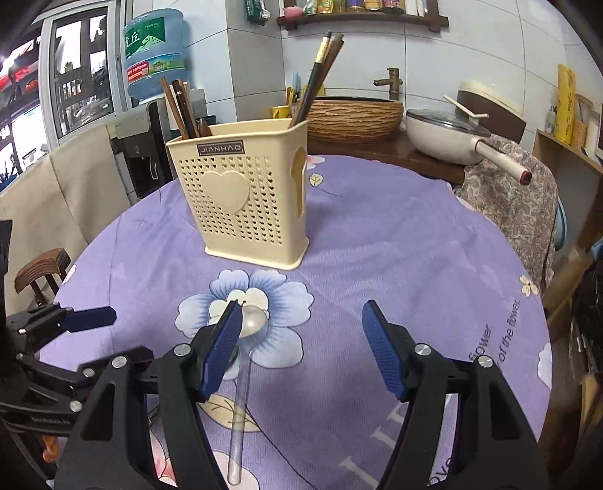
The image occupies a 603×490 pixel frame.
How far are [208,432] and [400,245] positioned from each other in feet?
0.935

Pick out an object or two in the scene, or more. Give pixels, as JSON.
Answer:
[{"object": "clear plastic spoon", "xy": [243, 381]}]

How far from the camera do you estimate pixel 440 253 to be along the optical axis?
250mm

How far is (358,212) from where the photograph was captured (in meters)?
0.344

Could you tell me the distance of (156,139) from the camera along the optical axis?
0.642 metres

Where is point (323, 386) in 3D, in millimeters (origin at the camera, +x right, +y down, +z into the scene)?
(17, 111, 156)

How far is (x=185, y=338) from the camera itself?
7.71 inches

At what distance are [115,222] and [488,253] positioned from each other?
2.283 ft

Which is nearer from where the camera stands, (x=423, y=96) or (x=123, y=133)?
(x=123, y=133)

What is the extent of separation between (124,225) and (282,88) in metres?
0.986

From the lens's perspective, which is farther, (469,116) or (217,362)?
(469,116)

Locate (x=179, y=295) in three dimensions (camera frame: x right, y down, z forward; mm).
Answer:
(-142, 61, 240)

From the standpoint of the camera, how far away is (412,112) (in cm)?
54.7

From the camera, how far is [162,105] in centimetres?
59.8

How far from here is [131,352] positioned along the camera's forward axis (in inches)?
3.94

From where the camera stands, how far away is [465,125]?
0.453m

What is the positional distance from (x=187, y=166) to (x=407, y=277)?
263mm

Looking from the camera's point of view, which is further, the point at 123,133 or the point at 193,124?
the point at 123,133
